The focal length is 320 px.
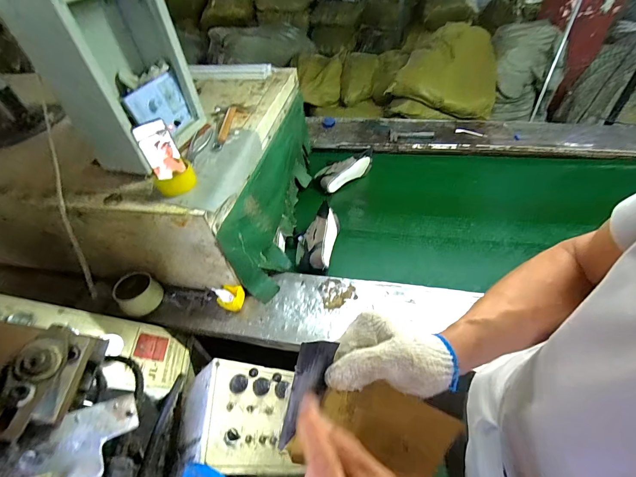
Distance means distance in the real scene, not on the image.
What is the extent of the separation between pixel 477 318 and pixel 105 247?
98.5cm

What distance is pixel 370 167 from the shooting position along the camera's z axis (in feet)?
4.818

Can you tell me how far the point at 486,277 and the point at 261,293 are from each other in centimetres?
72.9

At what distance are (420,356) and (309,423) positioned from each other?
0.354ft

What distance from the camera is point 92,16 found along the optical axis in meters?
0.800

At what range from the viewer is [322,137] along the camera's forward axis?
1.557m

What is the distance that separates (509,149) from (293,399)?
1480 millimetres

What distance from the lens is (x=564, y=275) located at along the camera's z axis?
0.359m

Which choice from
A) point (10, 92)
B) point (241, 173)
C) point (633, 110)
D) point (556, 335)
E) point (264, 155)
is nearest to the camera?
point (556, 335)

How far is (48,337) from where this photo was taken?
1.220 ft

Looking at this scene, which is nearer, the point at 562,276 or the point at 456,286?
the point at 562,276

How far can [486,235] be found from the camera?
3.646 feet

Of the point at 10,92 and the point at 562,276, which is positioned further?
the point at 10,92

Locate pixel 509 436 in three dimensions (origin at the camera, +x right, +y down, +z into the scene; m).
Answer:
(0.216, 0.224, 0.357)

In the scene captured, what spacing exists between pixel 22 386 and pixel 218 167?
0.632m

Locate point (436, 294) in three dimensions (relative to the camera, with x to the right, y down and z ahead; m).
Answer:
(0.346, 0.163, 0.923)

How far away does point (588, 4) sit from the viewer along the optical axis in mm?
1787

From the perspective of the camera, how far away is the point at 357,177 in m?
1.365

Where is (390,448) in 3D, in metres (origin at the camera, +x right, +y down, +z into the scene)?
(0.070, 0.203, 0.306)

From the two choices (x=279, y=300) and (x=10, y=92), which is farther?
(x=10, y=92)

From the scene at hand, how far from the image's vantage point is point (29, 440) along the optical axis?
1.211 feet

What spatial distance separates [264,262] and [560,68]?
7.297ft

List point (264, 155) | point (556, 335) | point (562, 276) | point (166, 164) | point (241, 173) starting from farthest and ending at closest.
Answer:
point (264, 155) > point (241, 173) > point (166, 164) > point (562, 276) > point (556, 335)
